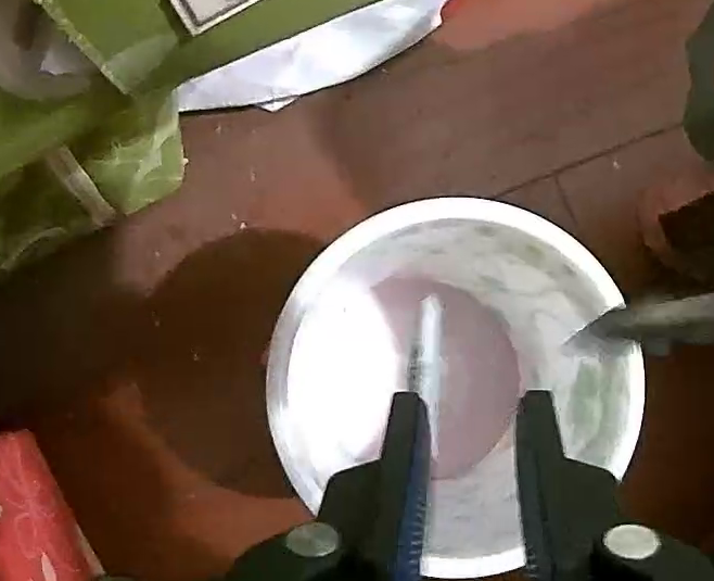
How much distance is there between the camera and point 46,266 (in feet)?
1.663

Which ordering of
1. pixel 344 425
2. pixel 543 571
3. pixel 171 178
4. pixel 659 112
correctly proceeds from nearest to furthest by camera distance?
pixel 543 571 → pixel 344 425 → pixel 171 178 → pixel 659 112

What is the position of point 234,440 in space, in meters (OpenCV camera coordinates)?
(-0.096, 0.115, 0.501)

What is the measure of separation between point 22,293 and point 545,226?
41.7cm

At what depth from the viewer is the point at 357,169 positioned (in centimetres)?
52.8

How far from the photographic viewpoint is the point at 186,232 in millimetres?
516

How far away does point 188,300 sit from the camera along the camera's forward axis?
511 millimetres

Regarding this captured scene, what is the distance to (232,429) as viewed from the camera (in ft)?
1.646

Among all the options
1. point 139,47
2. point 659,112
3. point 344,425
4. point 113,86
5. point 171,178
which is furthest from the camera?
point 659,112

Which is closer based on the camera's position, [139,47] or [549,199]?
[139,47]

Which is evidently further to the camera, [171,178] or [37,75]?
[171,178]

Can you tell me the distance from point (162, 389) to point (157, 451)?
0.049 meters

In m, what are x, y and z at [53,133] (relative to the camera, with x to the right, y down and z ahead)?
(-0.099, -0.048, 0.194)

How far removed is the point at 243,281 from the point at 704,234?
0.361m

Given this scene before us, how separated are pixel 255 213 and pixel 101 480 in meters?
0.248

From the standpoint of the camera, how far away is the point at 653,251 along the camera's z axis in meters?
0.526

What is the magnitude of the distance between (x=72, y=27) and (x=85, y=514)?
45.7 cm

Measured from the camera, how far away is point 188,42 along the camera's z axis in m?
0.157

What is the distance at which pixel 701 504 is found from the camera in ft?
1.651

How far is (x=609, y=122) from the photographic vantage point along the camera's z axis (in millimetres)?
543

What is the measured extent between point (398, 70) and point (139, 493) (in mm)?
404

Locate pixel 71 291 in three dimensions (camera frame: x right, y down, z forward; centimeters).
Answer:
(-23.3, 0.4, 50.6)

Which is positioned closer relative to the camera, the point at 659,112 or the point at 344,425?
the point at 344,425
